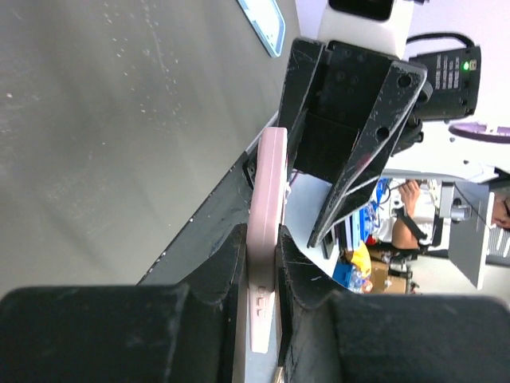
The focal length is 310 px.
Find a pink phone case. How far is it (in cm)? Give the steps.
Position in the image: (266, 209)
Edges: (247, 238), (276, 240)
Size in the image = sqrt((276 - 247)^2 + (240 - 238)^2) = 29 px
True size ≈ 1.1 cm
Distance = focal length * true size / size in the image = 310 * 1.1 / 29 = 11.8 cm
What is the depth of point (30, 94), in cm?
21.3
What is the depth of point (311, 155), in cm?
24.7
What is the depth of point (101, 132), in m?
0.26
